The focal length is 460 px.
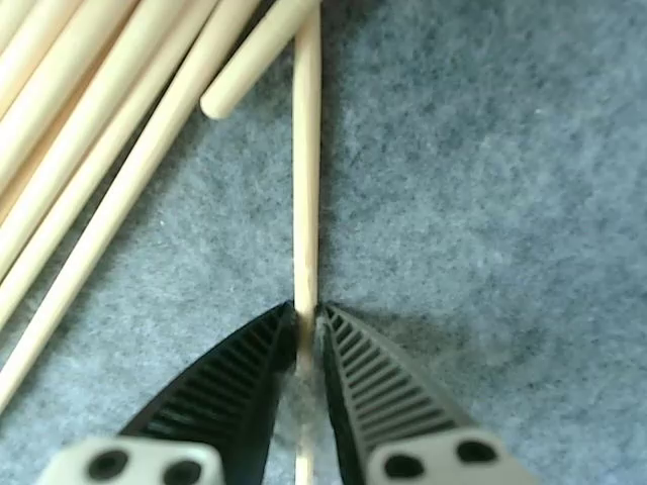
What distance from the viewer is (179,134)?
99mm

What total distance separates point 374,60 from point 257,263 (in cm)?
5.3

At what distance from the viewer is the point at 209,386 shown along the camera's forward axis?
0.092m

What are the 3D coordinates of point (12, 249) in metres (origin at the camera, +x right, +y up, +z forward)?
(-0.075, -0.002, 0.110)

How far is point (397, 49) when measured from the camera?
89mm

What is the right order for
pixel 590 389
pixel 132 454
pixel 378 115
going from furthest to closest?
pixel 590 389 > pixel 378 115 > pixel 132 454

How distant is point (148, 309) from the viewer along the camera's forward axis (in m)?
0.120

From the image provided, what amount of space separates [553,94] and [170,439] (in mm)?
97

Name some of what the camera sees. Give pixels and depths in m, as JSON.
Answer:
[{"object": "grey table", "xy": [485, 202], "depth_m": 0.102}, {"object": "single chopstick", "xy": [305, 182], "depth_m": 0.099}, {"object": "loose chopsticks", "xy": [92, 132], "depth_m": 0.096}]

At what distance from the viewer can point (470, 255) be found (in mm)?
107

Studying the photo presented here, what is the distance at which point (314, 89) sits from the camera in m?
0.091

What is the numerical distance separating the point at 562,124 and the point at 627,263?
3.8 cm

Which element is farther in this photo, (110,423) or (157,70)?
(110,423)

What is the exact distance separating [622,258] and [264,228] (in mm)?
83

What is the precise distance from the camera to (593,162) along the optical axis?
0.096 m

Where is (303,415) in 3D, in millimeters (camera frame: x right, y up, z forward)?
(-6, -50, 130)

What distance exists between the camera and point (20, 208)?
0.343 ft

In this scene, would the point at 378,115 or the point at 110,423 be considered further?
the point at 110,423
